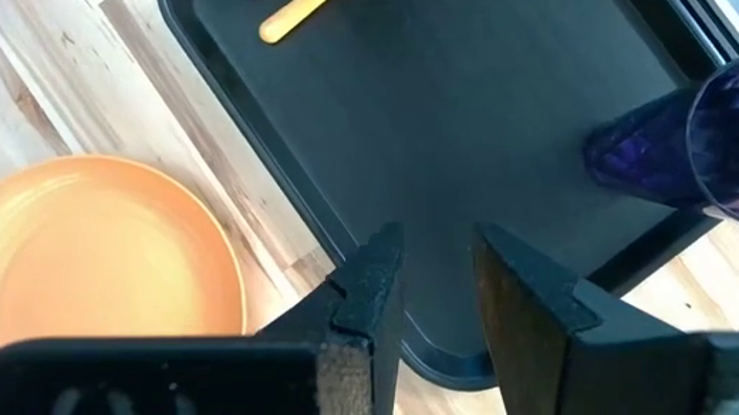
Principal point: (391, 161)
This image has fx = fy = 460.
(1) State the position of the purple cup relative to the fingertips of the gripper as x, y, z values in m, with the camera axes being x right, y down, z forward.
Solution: 0.186, -0.024, 0.164
